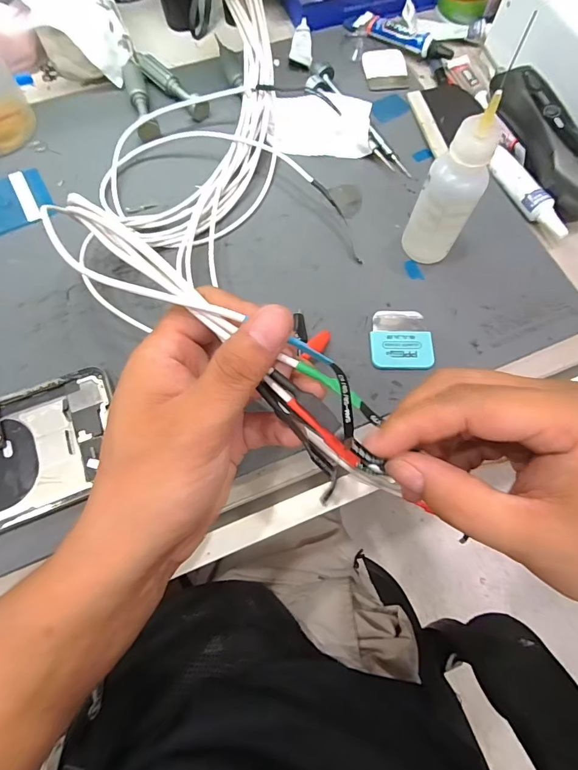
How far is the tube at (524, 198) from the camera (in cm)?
30.4
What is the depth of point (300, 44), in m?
0.357
